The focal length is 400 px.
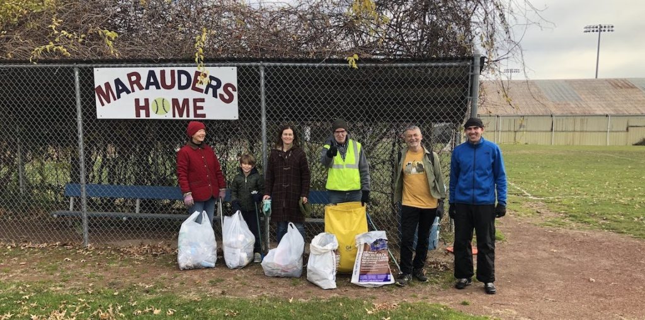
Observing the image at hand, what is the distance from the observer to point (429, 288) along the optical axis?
13.7ft

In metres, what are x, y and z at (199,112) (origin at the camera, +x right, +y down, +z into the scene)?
(-1.50, -0.58, 4.94)

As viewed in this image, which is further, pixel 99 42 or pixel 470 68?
pixel 99 42

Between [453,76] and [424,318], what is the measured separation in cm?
270

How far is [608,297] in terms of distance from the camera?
392 cm

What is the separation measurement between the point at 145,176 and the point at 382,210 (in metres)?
3.73

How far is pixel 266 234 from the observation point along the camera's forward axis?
16.4 feet

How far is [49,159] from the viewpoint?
265 inches

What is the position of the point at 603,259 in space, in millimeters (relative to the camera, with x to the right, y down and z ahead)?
(3496, 1241, 5027)

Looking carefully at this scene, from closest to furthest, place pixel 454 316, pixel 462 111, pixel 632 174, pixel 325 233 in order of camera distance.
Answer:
pixel 454 316 → pixel 325 233 → pixel 462 111 → pixel 632 174

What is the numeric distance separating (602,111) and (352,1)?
40422 mm

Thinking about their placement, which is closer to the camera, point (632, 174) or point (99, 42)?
point (99, 42)

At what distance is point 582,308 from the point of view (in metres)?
3.68

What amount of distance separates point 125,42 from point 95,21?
0.50 meters

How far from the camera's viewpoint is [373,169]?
595cm

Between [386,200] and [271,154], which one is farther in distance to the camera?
[386,200]

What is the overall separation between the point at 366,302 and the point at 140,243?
136 inches

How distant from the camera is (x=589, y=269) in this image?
470 cm

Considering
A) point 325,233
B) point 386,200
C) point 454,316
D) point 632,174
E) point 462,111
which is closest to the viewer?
point 454,316

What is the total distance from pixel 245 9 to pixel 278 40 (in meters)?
0.67

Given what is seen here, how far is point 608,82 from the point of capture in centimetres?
4275

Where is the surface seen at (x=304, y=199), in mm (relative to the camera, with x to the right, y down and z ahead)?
(-200, 438, 4496)

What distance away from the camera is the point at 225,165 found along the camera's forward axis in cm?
608
